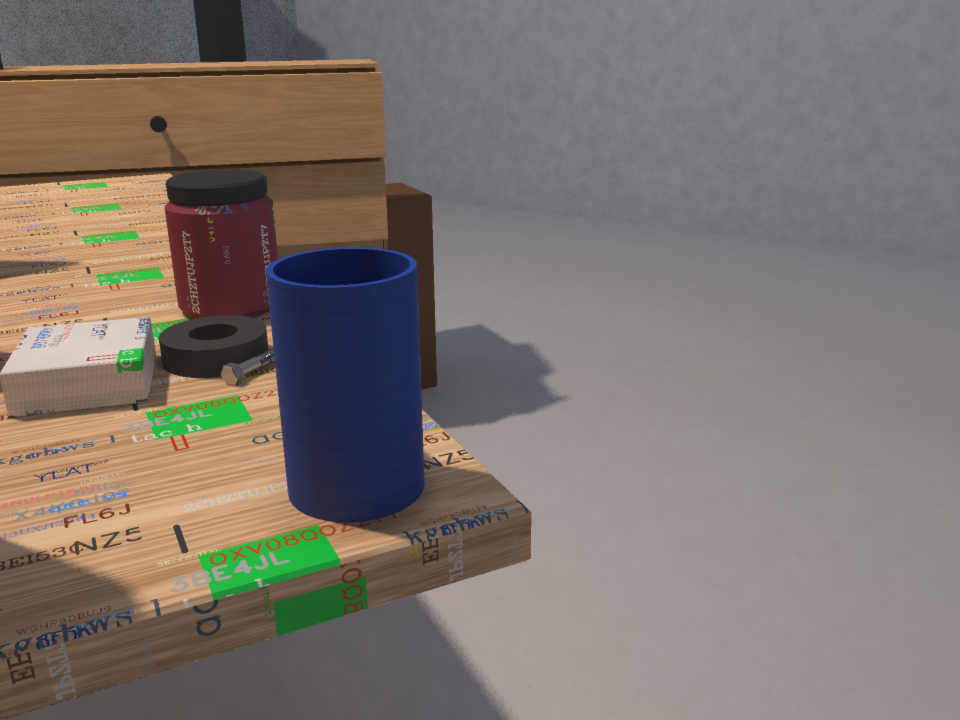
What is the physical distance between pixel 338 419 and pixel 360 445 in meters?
0.016

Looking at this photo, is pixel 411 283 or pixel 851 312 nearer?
pixel 411 283

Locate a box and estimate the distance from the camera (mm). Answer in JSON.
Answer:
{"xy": [79, 367], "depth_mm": 514}

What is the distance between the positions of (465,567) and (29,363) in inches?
11.52

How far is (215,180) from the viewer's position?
652 millimetres

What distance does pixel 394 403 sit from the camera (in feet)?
1.294

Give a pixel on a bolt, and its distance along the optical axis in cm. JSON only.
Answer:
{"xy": [241, 369], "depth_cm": 55.6}

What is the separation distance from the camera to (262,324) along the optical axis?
60.6 cm

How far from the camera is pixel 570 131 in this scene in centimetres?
404.1

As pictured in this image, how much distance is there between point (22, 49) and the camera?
135.10 inches

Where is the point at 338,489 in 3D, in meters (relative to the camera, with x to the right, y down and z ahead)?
(-0.064, 0.058, 0.400)

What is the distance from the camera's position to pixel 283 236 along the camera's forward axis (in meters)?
1.682

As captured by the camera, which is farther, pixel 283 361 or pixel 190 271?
pixel 190 271

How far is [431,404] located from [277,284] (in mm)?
1825

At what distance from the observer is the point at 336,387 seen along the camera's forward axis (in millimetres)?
382

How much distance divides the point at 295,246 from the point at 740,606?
1066mm

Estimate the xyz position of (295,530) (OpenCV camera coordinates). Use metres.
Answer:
(-0.083, 0.077, 0.400)

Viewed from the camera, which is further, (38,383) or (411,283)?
(38,383)

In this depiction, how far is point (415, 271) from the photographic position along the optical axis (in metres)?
0.392
